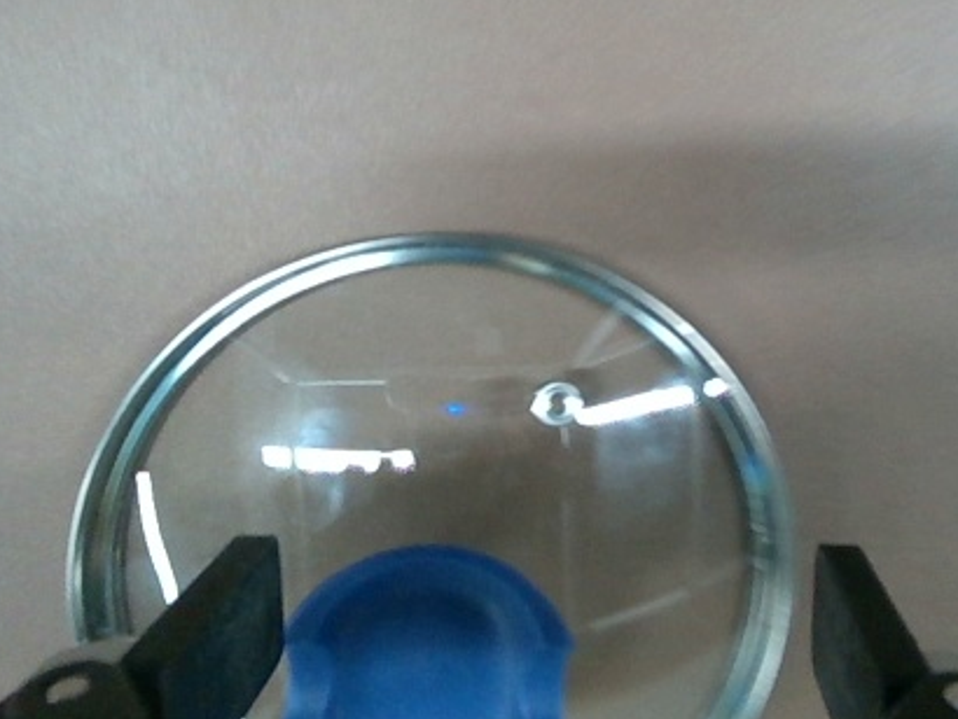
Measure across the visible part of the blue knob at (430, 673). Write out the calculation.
Physical size ≈ 5.3 cm
Endpoints: (290, 673), (566, 673)
Apparent size = 566 − 290 = 276 px
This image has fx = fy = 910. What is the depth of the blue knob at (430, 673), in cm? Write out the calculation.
Distance from the camera = focal length × physical size ÷ apparent size = 910 × 5.3 ÷ 276 = 17.5 cm
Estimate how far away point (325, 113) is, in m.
0.211
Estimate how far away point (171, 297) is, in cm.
21.1
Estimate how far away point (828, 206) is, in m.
0.228
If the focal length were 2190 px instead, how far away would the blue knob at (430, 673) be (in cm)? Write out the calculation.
Distance from the camera = focal length × physical size ÷ apparent size = 2190 × 5.3 ÷ 276 = 42.1 cm
